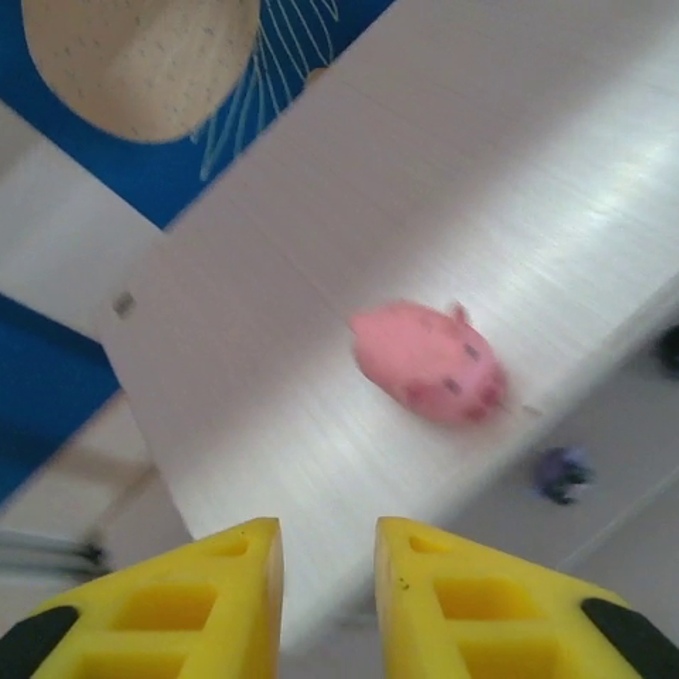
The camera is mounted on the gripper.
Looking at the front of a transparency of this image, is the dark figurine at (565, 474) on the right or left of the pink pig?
Right.

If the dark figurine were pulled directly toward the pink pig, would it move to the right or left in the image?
Left.

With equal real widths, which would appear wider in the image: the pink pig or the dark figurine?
The pink pig.

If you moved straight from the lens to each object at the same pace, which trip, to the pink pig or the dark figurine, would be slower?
The dark figurine.

